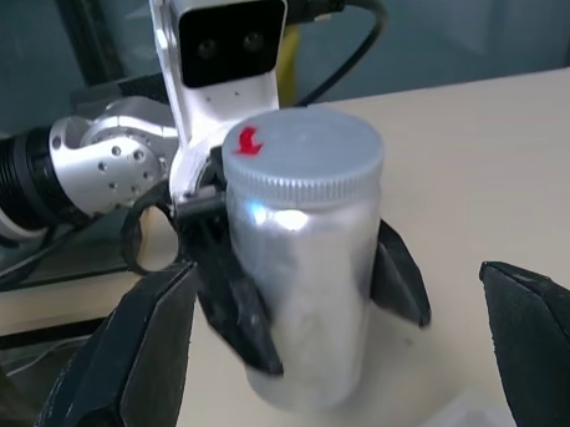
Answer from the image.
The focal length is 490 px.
1. Check whether the width of the bottle at (308,289) is under 23 mm. Answer yes or no.
no
2. Give me a length estimate for the bottle at (308,289). Give it in mm.
Best guess, 118 mm.
3. What's the distance from my viewpoint to the bottle at (308,289)? Give it in mm.
The bottle at (308,289) sits about 168 mm away.
